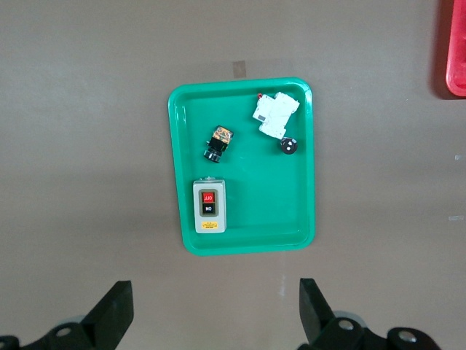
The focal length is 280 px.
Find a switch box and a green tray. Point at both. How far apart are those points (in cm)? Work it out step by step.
Switch box: pixel (209, 195), depth ~ 51.6 cm
Green tray: pixel (269, 182), depth ~ 56.5 cm
Gap across the image ~ 11.8 cm
Depth gap = 56.5 - 51.6 = 4.9 cm
Distance = sqrt(gap across the image**2 + depth gap**2) = sqrt(11.8**2 + 4.9**2) = 12.8 cm
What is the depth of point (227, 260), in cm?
59.9
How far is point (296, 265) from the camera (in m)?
0.601
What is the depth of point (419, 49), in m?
0.517
